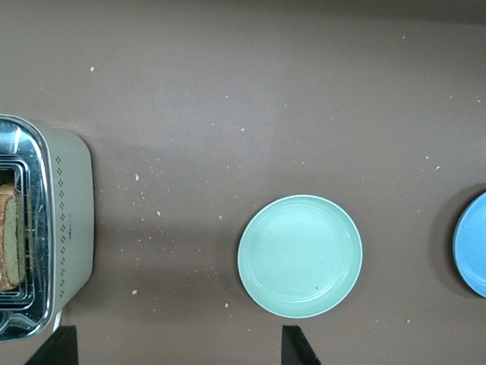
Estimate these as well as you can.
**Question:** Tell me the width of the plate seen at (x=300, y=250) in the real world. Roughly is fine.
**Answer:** Around 20 centimeters, I'd say.

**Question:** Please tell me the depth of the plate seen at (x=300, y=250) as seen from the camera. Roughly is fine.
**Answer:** The plate seen at (x=300, y=250) sits about 56 centimeters away.

